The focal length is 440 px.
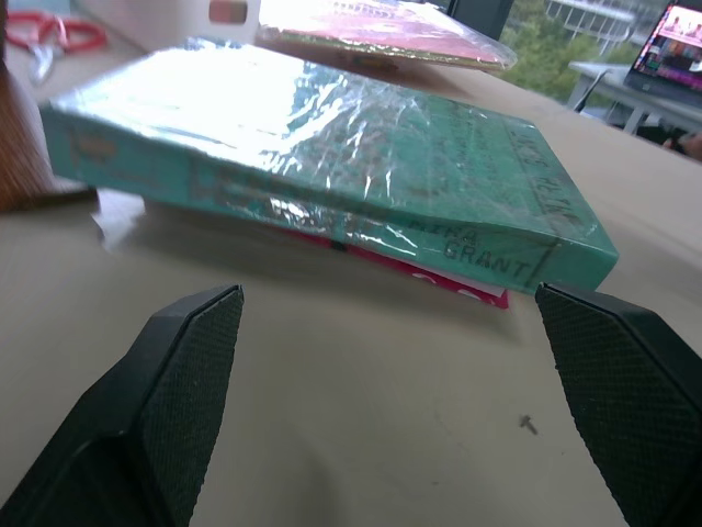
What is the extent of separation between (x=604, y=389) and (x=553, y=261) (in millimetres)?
117

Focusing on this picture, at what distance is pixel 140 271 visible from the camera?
170 millimetres

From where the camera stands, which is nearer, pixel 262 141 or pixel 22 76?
pixel 262 141

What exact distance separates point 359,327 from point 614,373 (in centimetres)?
10.9

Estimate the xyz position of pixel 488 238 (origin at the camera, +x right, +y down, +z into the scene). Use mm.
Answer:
(57, -11, 178)

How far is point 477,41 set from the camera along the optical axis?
0.501 meters

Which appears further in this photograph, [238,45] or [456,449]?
[238,45]

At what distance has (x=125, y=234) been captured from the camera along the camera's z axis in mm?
187

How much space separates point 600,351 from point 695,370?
0.63 inches

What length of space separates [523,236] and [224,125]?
0.447 ft

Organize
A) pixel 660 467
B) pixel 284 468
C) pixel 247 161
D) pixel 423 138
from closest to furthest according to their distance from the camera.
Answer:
pixel 660 467 → pixel 284 468 → pixel 247 161 → pixel 423 138

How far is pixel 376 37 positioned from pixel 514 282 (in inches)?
15.66

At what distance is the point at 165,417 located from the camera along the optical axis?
0.204 feet

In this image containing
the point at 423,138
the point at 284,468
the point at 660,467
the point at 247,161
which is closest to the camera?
the point at 660,467

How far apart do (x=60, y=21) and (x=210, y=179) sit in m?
0.376

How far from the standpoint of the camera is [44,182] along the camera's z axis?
204mm

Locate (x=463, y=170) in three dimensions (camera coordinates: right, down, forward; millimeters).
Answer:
(55, -46, 211)

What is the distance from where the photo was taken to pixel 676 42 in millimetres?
1057

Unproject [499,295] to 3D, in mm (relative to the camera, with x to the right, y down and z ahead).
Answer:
(72, 15, 208)

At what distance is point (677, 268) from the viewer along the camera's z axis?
0.912 ft

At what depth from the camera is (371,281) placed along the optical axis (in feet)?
0.664

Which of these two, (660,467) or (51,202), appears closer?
(660,467)

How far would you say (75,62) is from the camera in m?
0.350
